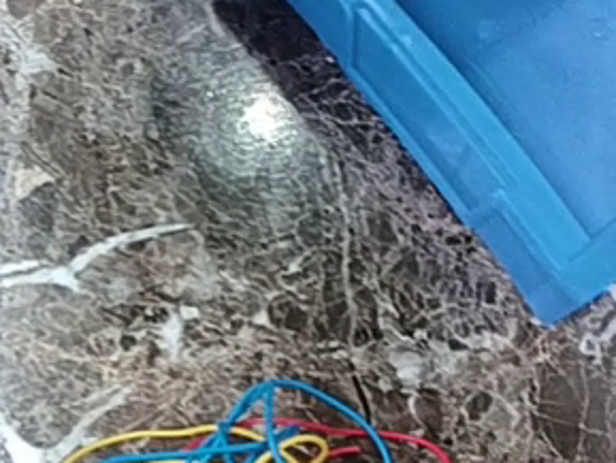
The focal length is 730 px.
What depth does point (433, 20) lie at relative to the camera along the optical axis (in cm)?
28.2

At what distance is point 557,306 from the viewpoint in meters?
0.21

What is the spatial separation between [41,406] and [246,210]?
9.8cm

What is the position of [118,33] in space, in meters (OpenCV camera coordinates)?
(-0.074, -0.080, 0.277)

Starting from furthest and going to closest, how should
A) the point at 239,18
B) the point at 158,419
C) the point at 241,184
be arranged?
the point at 239,18
the point at 241,184
the point at 158,419

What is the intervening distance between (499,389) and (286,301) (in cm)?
7.9

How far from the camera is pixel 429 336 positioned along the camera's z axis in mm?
245

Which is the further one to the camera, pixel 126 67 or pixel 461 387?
pixel 126 67

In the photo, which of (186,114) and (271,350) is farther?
(186,114)

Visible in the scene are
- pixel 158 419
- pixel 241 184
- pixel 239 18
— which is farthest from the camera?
pixel 239 18

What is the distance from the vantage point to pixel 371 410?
23.6 cm

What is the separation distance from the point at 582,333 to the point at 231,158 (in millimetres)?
141

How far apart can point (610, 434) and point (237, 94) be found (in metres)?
0.18

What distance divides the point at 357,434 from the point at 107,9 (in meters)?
0.19

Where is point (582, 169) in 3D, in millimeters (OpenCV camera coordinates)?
(105, -24, 266)

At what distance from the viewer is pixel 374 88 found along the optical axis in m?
0.24

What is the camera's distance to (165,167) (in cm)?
25.9

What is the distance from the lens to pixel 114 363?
0.772 feet

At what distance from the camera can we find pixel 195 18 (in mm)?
281

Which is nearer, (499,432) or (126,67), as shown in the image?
(499,432)

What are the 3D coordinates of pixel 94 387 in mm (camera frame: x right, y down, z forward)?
(-70, 52, 232)

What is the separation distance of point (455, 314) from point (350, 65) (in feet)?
0.30

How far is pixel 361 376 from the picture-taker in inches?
9.43
